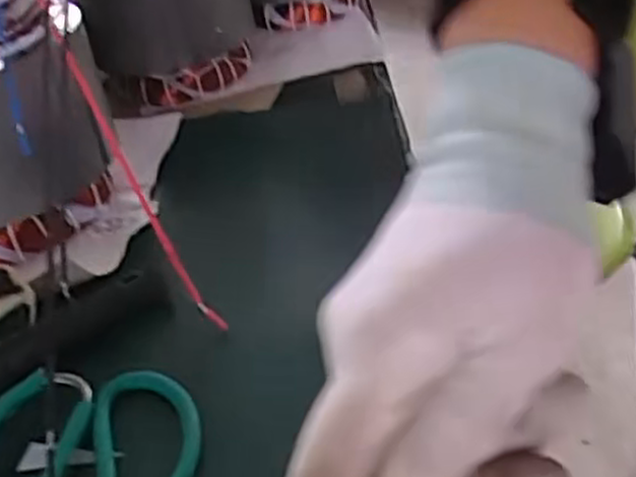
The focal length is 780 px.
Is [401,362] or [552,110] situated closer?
[401,362]

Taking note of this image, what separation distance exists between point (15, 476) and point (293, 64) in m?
0.495

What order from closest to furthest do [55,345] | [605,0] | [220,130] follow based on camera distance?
1. [605,0]
2. [55,345]
3. [220,130]

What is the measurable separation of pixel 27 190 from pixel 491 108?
0.400 metres

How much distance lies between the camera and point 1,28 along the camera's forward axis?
46.8cm

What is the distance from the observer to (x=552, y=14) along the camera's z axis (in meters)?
0.241

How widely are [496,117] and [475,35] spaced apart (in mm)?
34

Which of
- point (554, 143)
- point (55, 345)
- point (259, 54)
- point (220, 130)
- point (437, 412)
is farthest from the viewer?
point (259, 54)

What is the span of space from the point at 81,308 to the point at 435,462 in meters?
0.316

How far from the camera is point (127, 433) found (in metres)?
0.420

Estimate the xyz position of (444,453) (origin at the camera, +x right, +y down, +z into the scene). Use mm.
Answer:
(32, 53, 200)

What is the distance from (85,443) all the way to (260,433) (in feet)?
0.309

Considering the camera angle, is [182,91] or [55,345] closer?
[55,345]

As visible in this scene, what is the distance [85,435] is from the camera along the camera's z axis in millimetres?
421

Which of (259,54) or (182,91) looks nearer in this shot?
(182,91)

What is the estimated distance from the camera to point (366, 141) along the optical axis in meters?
0.664

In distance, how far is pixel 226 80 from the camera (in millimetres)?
752

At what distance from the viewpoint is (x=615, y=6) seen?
26.9cm

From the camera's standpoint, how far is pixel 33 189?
0.551 metres

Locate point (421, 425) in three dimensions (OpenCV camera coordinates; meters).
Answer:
(0.026, 0.046, 0.200)

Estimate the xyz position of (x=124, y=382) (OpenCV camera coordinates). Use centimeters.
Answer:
(-10.4, 7.6, 43.7)

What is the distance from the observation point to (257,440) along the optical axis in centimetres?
39.5

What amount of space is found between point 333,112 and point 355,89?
1.75 inches
